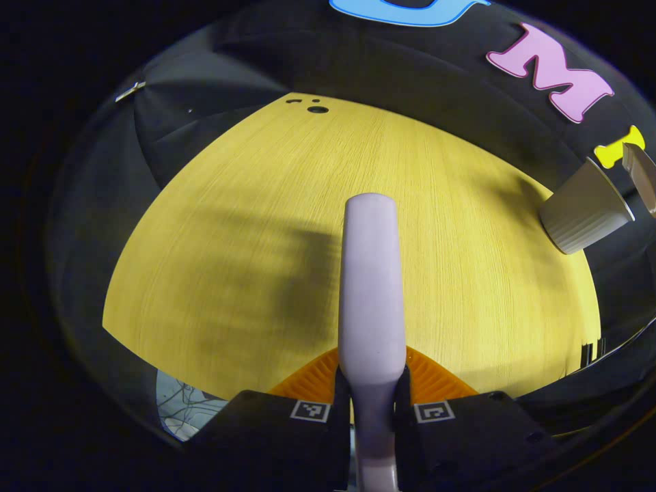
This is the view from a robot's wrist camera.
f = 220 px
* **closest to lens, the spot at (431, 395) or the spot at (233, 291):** the spot at (431, 395)
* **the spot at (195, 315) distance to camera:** 7.8 inches
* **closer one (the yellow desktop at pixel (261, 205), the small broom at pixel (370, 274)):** the small broom
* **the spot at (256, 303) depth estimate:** 8.5 inches
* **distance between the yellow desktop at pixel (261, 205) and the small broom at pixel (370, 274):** 8.3 inches
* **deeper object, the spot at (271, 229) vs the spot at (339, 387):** the spot at (271, 229)
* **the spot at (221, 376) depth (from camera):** 6.6 inches
